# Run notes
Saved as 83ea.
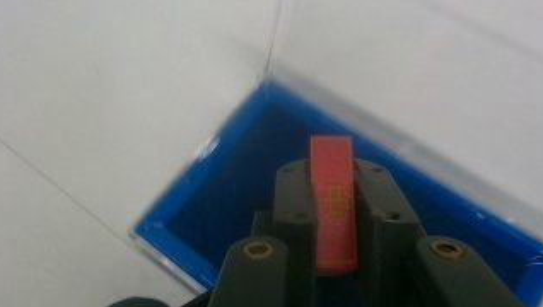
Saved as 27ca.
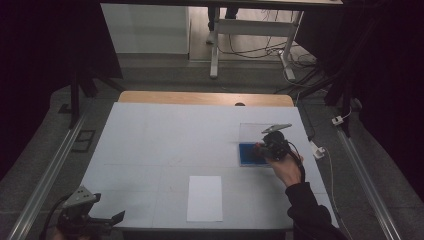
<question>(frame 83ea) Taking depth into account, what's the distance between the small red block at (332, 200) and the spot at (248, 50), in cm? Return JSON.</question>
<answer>{"estimate_cm": 12}</answer>
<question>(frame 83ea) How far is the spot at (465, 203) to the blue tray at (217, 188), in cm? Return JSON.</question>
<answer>{"estimate_cm": 9}</answer>
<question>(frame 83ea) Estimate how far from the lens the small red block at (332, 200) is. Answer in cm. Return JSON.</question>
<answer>{"estimate_cm": 9}</answer>
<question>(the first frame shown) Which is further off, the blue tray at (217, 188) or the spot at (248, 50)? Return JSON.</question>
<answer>{"estimate": "spot at (248, 50)"}</answer>
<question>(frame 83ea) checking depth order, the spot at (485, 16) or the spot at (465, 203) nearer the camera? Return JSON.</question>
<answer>{"estimate": "spot at (465, 203)"}</answer>
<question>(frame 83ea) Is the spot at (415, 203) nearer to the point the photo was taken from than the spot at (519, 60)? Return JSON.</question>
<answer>{"estimate": true}</answer>
